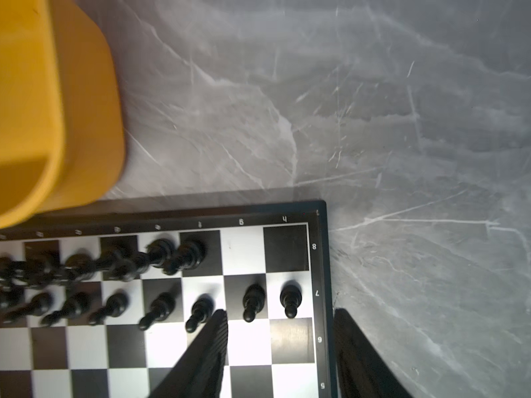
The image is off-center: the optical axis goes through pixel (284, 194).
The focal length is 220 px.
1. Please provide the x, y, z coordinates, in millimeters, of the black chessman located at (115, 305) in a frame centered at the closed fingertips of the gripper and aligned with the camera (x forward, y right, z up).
[69, -118, -27]
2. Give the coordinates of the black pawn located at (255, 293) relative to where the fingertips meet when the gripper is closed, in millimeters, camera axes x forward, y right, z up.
[65, -16, -17]
